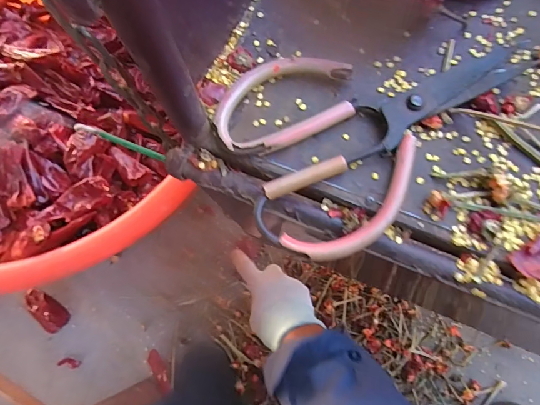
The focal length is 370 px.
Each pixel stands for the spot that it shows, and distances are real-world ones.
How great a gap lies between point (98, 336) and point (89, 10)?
0.601m

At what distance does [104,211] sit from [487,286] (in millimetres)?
424

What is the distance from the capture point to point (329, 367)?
34.8cm

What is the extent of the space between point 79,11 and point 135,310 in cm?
58.0

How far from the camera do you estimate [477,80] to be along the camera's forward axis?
8.58 inches

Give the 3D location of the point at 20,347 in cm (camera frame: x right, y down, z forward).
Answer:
(-39.0, 22.8, 63.1)

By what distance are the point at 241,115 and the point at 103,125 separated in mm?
353

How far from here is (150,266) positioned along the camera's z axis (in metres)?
0.644

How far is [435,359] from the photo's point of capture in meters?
0.557

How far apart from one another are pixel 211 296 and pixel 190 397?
14.6 cm

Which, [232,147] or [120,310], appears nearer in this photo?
[232,147]

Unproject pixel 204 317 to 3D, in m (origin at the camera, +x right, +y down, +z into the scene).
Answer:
(-0.103, 0.183, 0.611)

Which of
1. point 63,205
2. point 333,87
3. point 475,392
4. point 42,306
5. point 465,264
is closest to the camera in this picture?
point 465,264

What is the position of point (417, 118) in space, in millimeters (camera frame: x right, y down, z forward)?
(87, -50, 215)

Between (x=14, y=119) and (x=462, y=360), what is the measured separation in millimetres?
705

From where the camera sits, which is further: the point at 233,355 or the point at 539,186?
the point at 233,355

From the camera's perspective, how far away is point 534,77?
0.228 meters

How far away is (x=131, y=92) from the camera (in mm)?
190

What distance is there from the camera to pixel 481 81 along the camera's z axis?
0.715 ft

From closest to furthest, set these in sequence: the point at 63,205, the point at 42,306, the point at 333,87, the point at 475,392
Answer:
the point at 333,87
the point at 63,205
the point at 475,392
the point at 42,306

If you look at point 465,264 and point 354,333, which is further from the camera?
point 354,333

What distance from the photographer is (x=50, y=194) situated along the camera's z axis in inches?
18.77

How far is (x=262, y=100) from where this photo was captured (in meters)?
0.235
